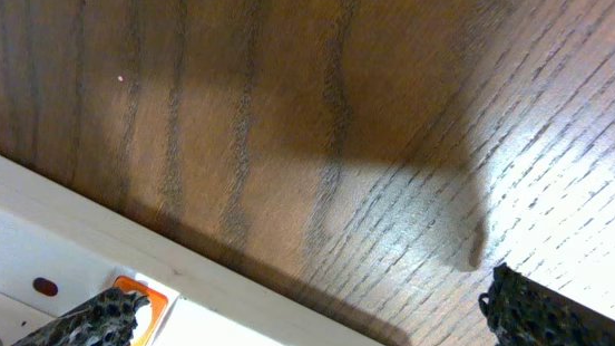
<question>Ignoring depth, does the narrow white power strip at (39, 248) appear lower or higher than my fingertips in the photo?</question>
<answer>Higher.</answer>
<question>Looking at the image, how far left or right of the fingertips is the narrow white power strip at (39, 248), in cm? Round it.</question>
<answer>Left: 7cm.</answer>
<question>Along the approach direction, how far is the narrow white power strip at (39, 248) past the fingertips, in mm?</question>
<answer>Approximately 6mm.</answer>
